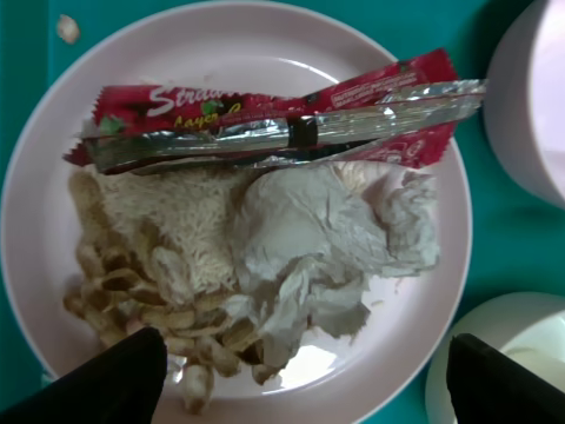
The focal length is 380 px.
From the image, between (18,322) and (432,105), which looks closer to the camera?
(432,105)

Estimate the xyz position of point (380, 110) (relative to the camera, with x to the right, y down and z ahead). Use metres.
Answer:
(0.033, -0.034, 0.127)

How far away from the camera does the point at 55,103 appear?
0.467 ft

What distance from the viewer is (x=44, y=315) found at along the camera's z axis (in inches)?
6.14

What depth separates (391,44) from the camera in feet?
0.554

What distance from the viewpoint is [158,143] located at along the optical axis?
122 millimetres

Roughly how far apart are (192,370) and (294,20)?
15.2 cm

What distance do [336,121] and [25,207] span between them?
0.395 feet

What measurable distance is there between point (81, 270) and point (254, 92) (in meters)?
0.103

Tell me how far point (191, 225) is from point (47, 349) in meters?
0.074

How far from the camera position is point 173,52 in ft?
0.493

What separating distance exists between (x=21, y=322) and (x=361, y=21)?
183mm

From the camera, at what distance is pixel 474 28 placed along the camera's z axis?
171 millimetres

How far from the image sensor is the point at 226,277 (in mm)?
157

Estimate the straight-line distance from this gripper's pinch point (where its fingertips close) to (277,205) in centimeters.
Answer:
4.6

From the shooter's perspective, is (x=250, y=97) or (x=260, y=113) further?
(x=250, y=97)

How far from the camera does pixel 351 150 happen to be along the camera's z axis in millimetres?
129

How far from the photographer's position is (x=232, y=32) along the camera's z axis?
150 millimetres

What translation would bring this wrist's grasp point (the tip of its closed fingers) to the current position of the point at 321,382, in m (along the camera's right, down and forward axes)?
(0.014, 0.048, 0.087)

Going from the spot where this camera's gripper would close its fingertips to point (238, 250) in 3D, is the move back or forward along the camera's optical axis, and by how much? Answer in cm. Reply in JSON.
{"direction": "forward", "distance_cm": 3.9}

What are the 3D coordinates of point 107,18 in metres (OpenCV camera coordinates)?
(-0.069, -0.077, 0.156)

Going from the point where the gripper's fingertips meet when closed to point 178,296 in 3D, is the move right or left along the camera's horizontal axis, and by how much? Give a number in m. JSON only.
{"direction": "left", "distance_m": 0.047}

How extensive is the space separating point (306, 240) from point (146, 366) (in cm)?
5.8

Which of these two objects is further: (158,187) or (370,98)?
(158,187)

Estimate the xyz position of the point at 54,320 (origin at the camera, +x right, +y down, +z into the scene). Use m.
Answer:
(-0.091, 0.044, 0.158)
